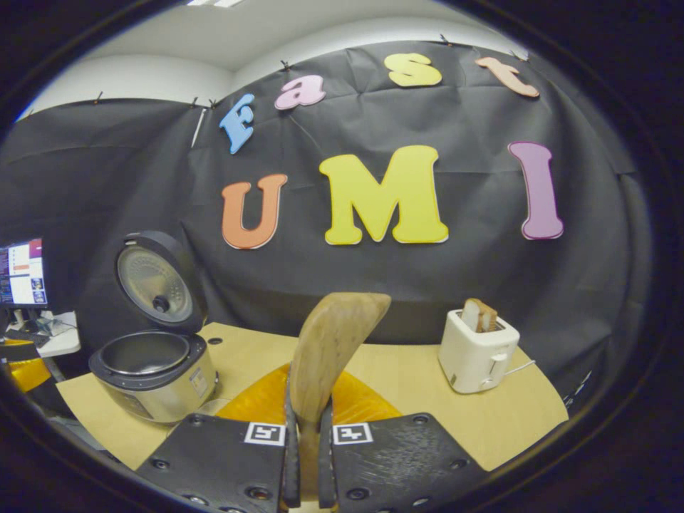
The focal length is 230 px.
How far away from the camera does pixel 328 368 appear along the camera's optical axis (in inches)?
3.32

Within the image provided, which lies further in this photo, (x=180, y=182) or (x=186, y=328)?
(x=180, y=182)

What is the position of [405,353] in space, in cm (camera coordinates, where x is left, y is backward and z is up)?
(-18.8, -59.3, -30.1)

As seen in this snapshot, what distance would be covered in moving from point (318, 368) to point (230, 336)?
0.804m

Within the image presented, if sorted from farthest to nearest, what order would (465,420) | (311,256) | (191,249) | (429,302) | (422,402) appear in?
(191,249) > (311,256) > (429,302) > (422,402) > (465,420)

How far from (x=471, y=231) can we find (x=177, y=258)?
2.187 ft

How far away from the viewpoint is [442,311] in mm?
605

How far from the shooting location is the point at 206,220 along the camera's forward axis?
37.11 inches

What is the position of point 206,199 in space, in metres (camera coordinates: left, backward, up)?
(0.623, -0.952, 0.329)

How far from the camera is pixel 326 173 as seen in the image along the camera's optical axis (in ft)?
2.322

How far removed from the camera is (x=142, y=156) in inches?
31.52

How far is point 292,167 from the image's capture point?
2.549 feet

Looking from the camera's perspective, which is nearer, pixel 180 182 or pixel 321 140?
pixel 321 140

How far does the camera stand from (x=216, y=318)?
938mm

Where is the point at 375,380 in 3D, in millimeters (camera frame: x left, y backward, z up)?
(-91, -471, -322)

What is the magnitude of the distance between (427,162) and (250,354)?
814mm

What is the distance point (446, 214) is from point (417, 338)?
1.335ft

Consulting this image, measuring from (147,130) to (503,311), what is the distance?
184.6 cm

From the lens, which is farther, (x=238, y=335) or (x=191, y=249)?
(x=191, y=249)

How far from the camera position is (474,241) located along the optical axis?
21.74 inches

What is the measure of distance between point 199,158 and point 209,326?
3.245 feet

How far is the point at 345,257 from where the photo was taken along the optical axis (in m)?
0.700

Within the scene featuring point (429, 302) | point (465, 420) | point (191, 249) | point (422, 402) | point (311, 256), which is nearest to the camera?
point (465, 420)
